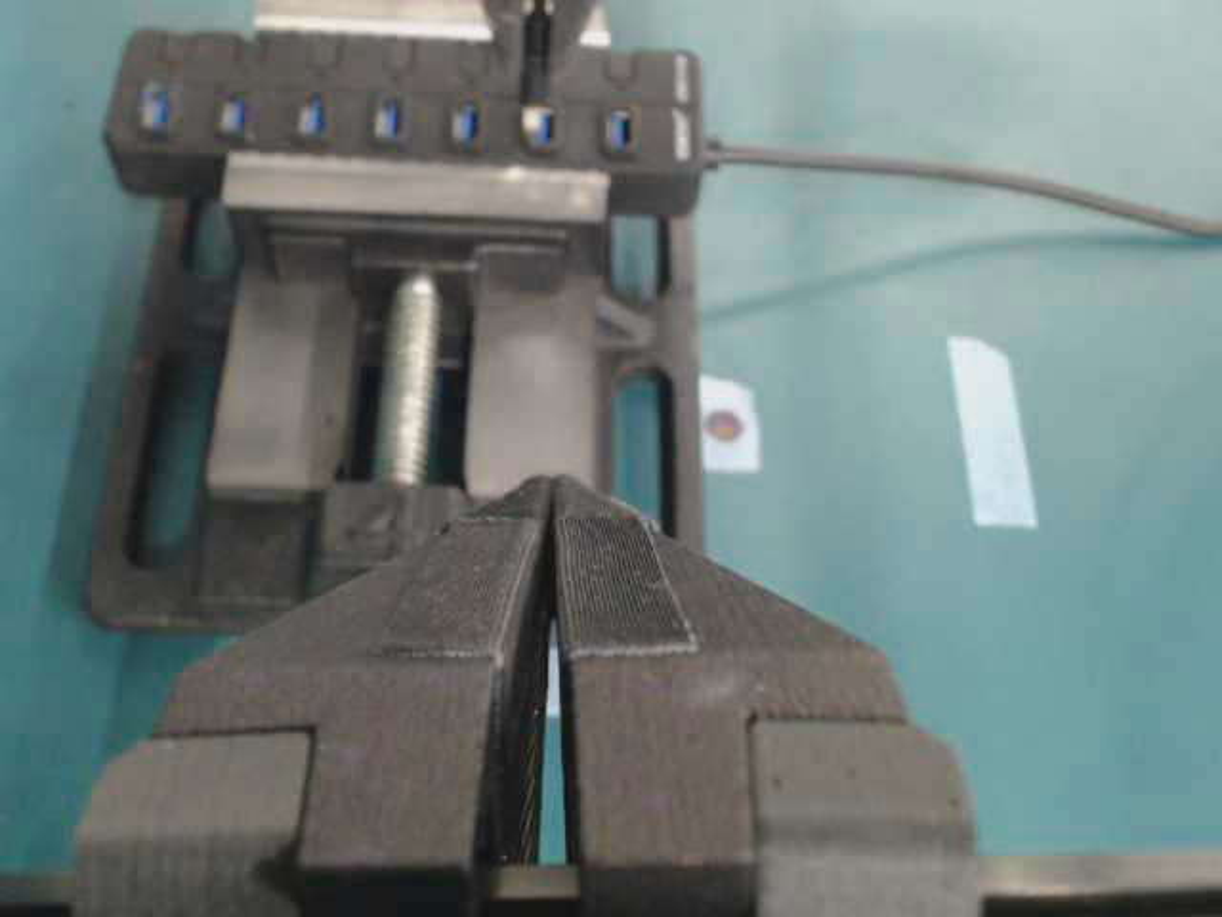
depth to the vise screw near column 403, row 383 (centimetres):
29.3
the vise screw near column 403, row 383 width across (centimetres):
1.3
